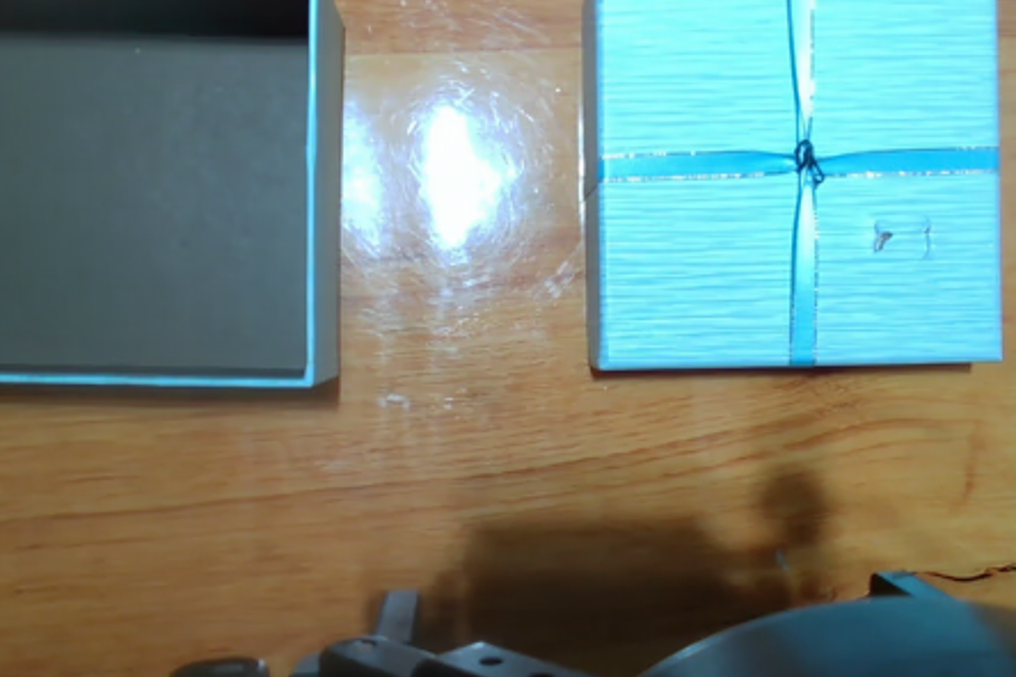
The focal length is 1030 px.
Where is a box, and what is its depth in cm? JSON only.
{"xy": [792, 88], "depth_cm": 39.0}
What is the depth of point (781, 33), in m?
0.389
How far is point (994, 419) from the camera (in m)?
0.428
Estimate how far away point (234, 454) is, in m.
0.429
